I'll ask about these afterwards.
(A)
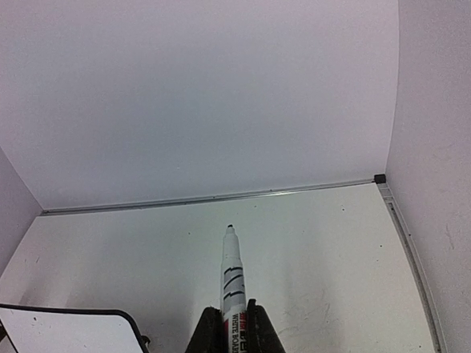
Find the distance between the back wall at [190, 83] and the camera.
The depth is 0.543 m.

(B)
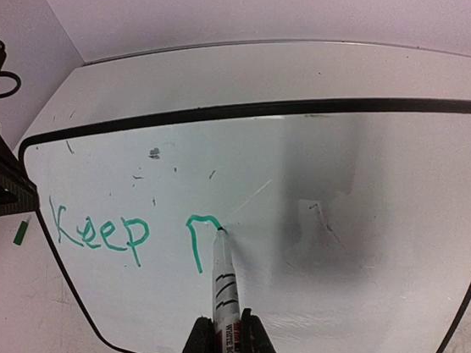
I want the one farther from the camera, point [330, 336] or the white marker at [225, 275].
Point [330, 336] is farther.

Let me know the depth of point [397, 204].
0.120 m.

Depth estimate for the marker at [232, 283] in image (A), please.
The camera is 0.103 m from the marker at [232, 283] in image (A).

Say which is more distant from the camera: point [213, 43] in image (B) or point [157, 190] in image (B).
Point [213, 43] in image (B) is further.

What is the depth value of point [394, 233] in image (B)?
Point [394, 233] in image (B) sits about 0.126 m away.

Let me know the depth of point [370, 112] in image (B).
0.107 m, roughly.

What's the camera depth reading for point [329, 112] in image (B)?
Estimated at 0.111 m.

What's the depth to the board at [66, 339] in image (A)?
Its depth is about 0.289 m.

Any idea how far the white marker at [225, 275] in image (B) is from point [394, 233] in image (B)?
Estimated: 0.083 m.

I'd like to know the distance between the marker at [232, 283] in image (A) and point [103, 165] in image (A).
Straight line: 0.708 m.

